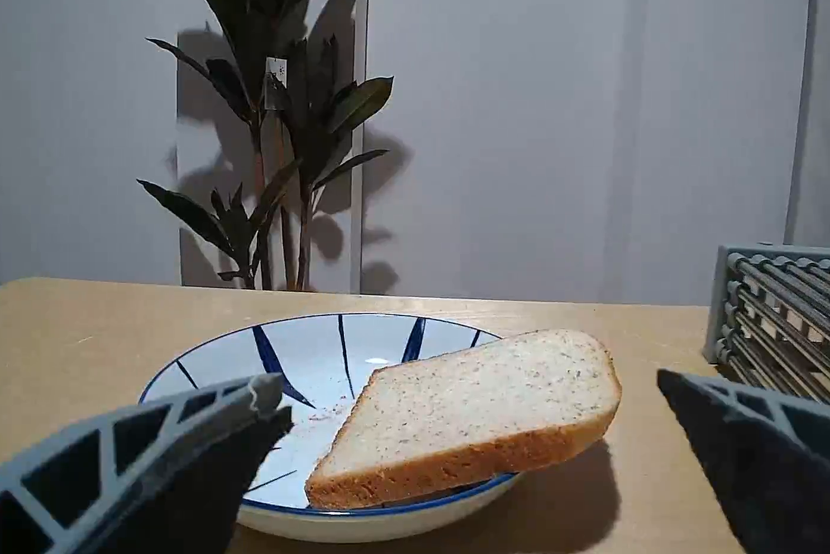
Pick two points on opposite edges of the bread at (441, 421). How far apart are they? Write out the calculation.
Real size ≈ 13.2 cm
Edges: (329, 448), (617, 380)
Apparent size = sqrt((617 - 329)^2 + (448 - 380)^2) = 296 px
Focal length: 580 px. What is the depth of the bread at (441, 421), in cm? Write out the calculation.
Distance = focal length * real size / apparent size = 580 * 13.2 / 296 = 25.9 cm
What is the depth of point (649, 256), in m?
1.680
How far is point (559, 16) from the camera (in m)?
1.739
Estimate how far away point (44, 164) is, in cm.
169.9
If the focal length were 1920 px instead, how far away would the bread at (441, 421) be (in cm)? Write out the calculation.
Distance = focal length * real size / apparent size = 1920 * 13.2 / 296 = 85.6 cm
